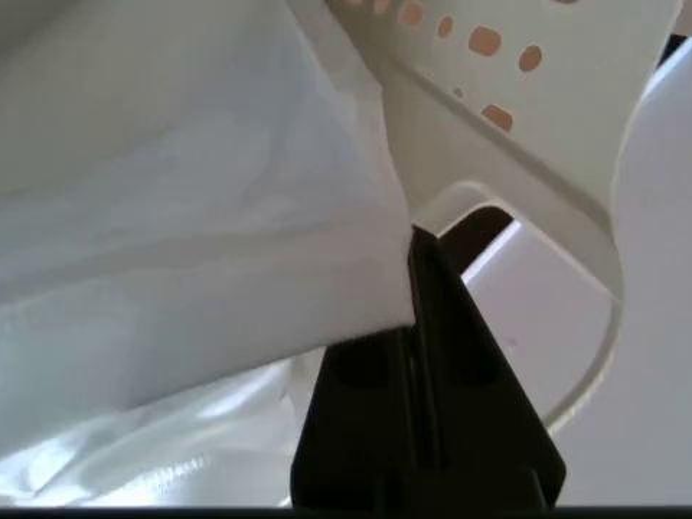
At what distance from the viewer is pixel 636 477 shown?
1.546 feet

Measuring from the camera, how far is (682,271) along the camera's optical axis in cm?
51.2

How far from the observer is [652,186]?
56.3cm

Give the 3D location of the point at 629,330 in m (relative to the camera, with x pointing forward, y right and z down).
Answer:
(0.522, 0.324, 0.081)

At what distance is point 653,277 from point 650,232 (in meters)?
0.06

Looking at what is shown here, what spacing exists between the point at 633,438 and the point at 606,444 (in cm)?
2.8

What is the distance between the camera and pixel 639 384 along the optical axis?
500 millimetres

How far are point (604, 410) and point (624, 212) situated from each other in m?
0.24

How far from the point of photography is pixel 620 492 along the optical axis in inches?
18.71

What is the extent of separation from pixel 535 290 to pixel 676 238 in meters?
0.17

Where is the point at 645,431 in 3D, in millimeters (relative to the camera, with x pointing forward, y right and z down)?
(481, 316, 182)

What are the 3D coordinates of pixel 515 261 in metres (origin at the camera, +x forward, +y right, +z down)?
(0.635, 0.232, 0.003)

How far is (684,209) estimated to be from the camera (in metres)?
0.53

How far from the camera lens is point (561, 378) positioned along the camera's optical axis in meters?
0.55

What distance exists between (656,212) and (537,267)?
0.15 m

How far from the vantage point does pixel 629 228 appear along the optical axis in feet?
1.84

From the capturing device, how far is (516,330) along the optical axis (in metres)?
0.60
